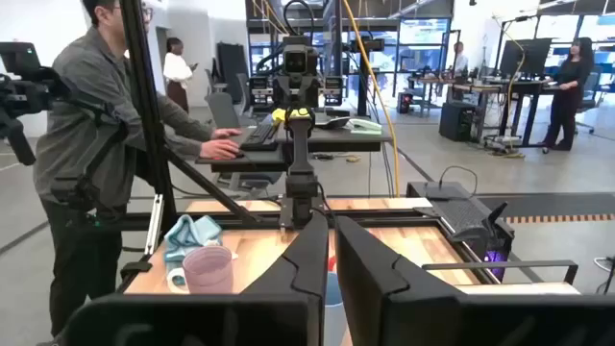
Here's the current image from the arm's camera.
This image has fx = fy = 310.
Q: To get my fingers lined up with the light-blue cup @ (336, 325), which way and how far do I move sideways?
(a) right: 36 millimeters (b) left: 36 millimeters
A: (a) right: 36 millimeters
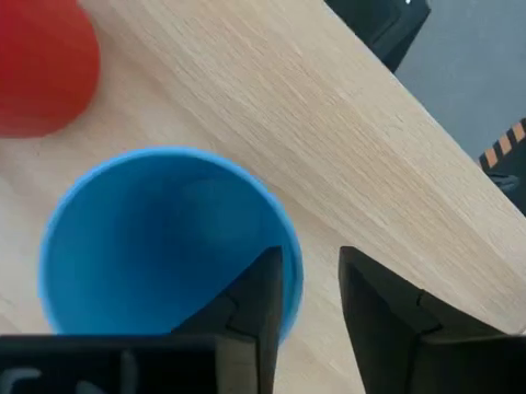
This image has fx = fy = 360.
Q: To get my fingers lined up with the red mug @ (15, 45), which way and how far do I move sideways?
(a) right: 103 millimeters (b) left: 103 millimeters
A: (b) left: 103 millimeters
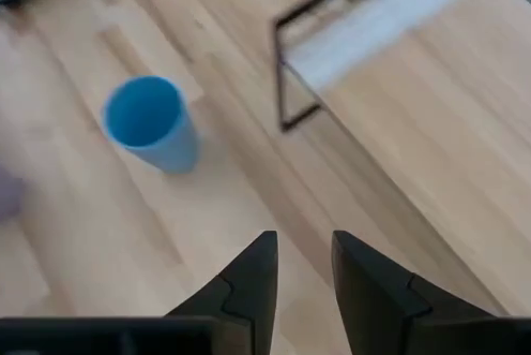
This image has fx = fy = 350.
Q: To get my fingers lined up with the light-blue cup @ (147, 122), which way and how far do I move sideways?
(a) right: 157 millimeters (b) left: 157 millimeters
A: (b) left: 157 millimeters
